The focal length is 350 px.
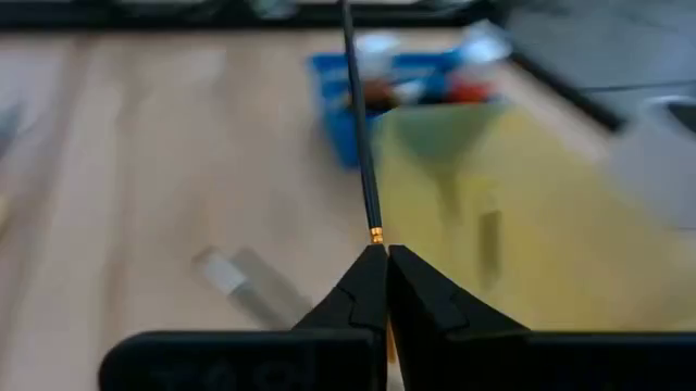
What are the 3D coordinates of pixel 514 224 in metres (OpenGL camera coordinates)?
(0.131, -0.021, -0.279)

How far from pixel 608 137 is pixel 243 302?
0.426 metres

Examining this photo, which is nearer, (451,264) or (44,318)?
(44,318)

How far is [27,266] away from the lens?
205mm

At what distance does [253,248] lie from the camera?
9.26 inches

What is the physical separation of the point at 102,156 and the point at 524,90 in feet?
1.568

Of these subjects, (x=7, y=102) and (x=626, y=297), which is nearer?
(x=626, y=297)

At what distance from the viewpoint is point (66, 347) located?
0.584 feet

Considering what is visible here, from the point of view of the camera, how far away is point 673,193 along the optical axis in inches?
11.07

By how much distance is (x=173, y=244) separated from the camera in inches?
9.00

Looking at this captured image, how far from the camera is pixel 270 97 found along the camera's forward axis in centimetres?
37.2

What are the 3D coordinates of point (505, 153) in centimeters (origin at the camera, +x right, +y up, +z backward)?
(12.9, 3.7, -29.2)

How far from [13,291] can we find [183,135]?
6.39 inches

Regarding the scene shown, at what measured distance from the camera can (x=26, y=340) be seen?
0.178 m

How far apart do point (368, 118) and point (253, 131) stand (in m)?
0.118

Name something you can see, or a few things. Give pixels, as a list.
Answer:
- gold ferrule (376, 235)
- thin dark brush (363, 141)

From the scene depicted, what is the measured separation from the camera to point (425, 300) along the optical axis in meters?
0.069

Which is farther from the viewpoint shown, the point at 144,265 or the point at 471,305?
the point at 144,265
